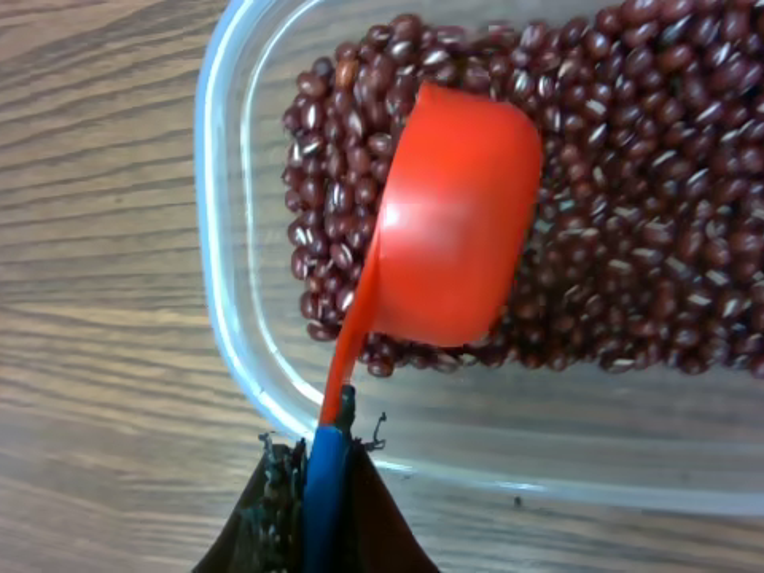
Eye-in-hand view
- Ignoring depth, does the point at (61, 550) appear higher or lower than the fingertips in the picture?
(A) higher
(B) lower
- B
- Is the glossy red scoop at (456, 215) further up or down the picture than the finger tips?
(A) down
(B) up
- B
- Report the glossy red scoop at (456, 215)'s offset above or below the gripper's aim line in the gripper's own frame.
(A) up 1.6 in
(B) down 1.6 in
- A
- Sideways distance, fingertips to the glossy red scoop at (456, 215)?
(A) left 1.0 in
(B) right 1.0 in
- B
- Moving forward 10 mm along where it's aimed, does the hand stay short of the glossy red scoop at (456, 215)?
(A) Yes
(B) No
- A
